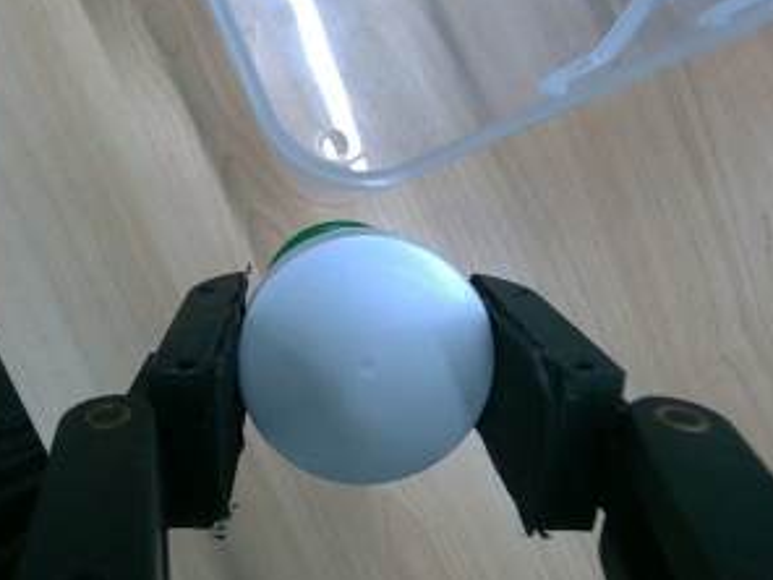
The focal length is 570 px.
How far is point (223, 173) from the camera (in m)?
0.26
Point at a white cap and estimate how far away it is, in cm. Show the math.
Position in the image: (366, 333)
Edges: (241, 356), (492, 356)
Size in the image = 492 − 241 = 251 px
True size ≈ 3.7 cm
Depth = focal length × true size / size in the image = 570 × 3.7 / 251 = 8.4 cm
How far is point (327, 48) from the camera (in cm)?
26.2
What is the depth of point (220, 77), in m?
0.26
